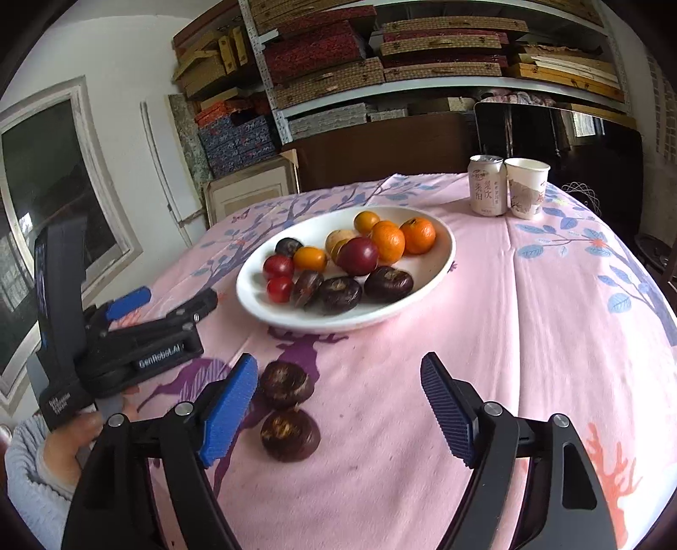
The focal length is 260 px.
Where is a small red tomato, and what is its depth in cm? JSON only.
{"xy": [278, 289], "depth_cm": 26.8}
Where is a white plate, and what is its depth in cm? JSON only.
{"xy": [428, 268], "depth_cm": 26.6}
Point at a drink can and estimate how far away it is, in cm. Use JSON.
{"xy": [485, 169], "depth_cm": 30.8}
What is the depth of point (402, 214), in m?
0.35
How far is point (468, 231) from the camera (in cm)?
32.7
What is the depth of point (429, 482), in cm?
11.4
